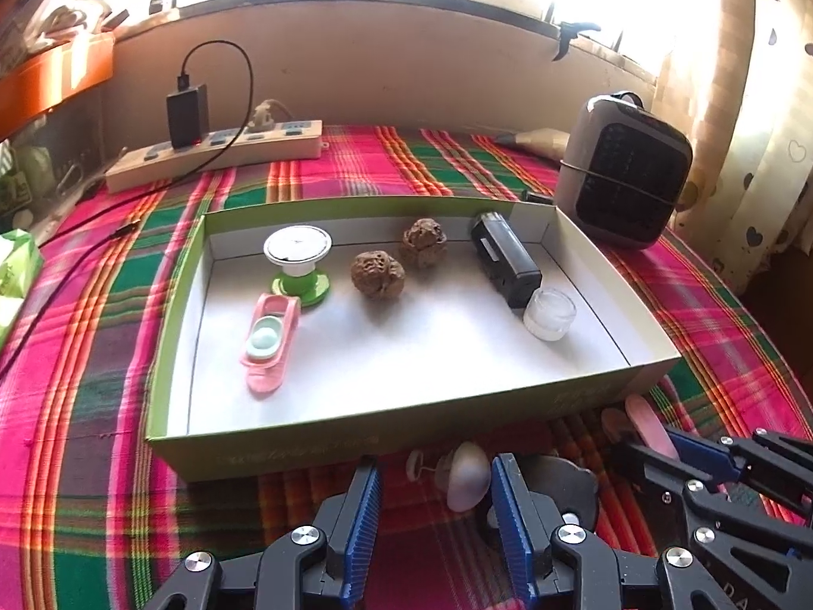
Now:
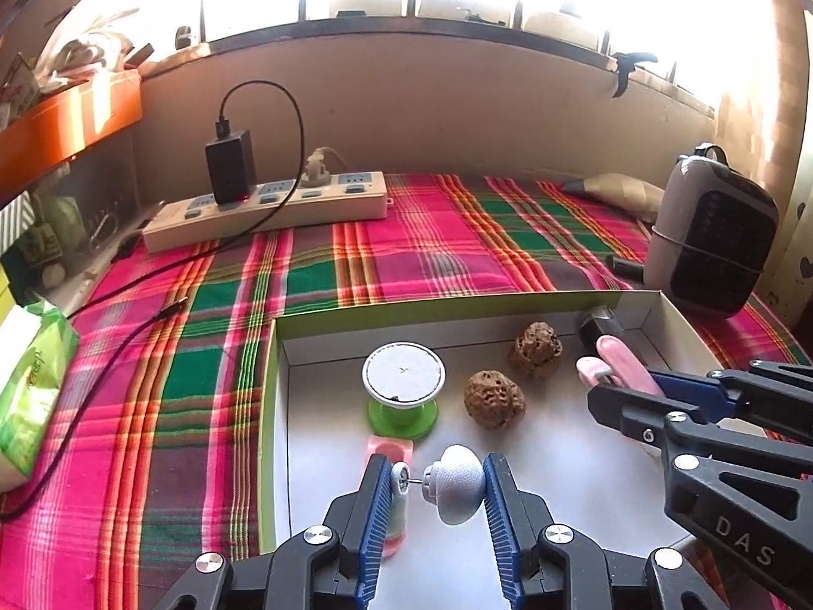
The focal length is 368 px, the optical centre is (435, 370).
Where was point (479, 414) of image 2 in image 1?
[360, 281]
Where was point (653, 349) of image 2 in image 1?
[551, 262]
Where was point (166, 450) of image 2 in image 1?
[107, 329]
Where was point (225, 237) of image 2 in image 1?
[177, 175]
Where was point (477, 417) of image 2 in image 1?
[360, 285]
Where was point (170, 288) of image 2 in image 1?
[126, 216]
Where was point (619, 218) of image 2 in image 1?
[546, 167]
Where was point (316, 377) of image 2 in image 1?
[235, 266]
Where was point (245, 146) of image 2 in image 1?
[201, 97]
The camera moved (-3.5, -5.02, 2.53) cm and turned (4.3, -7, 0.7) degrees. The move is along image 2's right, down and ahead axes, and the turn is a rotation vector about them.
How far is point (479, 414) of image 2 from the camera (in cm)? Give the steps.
Match in image 1: (360, 281)
Lens distortion: small
Corrected for the turn = (360, 281) rotated by (-4.3, 7, -0.7) degrees = (406, 312)
Shift in y = 312 - 414 = -102 px
Pixels from centre = 312 - 370 = -58 px
Depth = (focal length · move down - pixels from centre · move ahead) / shift = (368 · (-5.02) - (-58) · 2.53) / (-102) = (-1847.36 - (-146.74)) / (-102) = -1700.62 / (-102) = 16.7 cm
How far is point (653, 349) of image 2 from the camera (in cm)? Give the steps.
Match in image 1: (551, 262)
Lens distortion: too large to triangulate
Estimated depth ≈ 22.2 cm
